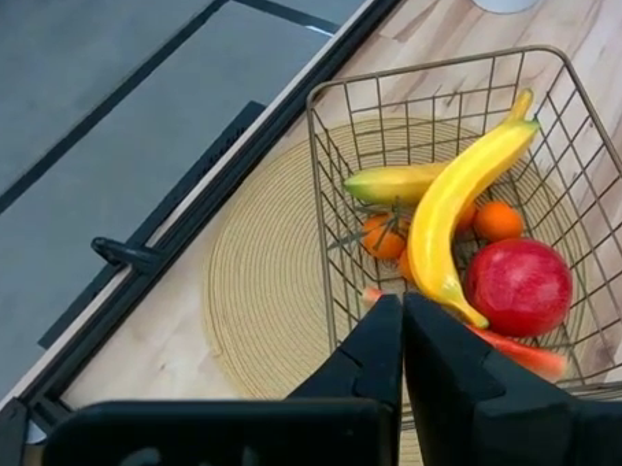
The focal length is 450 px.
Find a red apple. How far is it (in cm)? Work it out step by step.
Pixel: (519, 281)
Endpoints: (465, 287), (571, 287)
Size in pixels = 571 − 465 = 106 px
True size ≈ 8.0 cm
Distance from the camera = focal length × true size ÷ size in pixels = 450 × 8.0 ÷ 106 = 34.0 cm
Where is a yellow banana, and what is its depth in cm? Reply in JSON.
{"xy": [492, 155], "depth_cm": 38.5}
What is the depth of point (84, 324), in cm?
42.1
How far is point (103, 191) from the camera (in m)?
1.572
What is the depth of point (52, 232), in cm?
151.4
